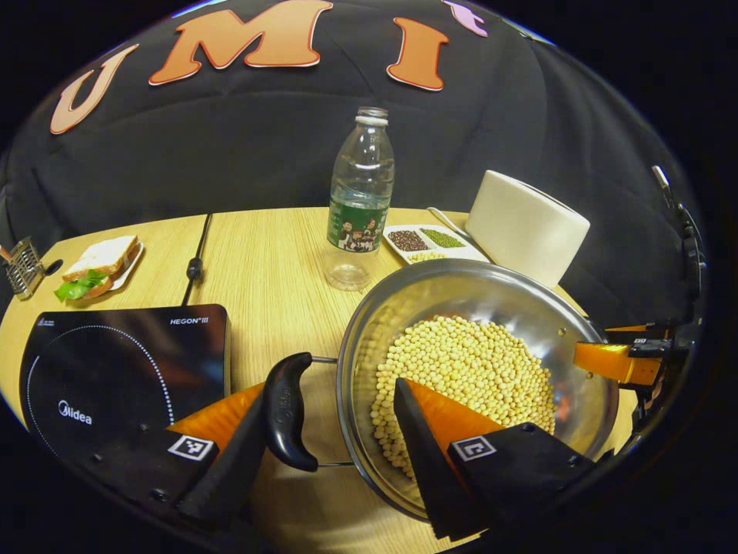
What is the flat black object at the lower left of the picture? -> It is a Midea induction cooktop.
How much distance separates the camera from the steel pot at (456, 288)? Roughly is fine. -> Roughly 24 cm
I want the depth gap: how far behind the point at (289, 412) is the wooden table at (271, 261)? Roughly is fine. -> Roughly 23 cm
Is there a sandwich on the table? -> Yes, there is a sandwich on the left side of the table.
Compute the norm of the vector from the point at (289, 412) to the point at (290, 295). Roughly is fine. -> Roughly 19 cm
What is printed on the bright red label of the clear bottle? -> The bottle's label is green rather than red, and it shows a picture of people.
